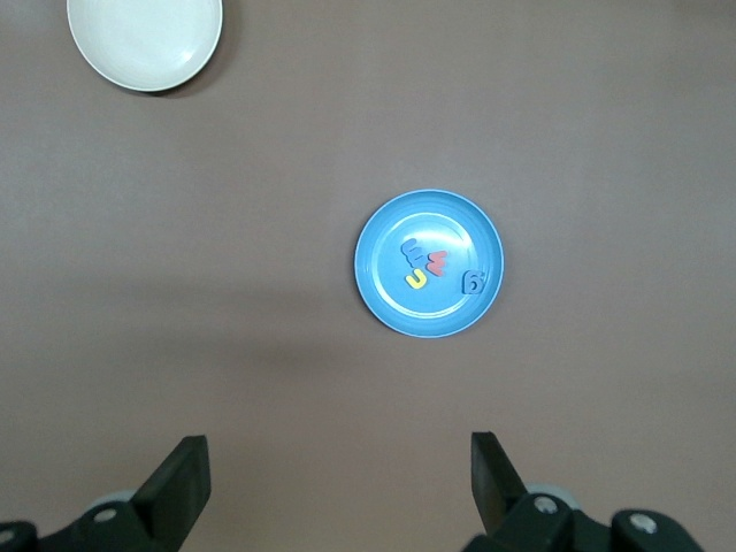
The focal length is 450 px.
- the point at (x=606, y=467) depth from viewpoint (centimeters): 63.3
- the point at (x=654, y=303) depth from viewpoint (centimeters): 61.4
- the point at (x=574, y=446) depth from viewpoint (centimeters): 63.1
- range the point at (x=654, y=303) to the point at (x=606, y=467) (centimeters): 24.5
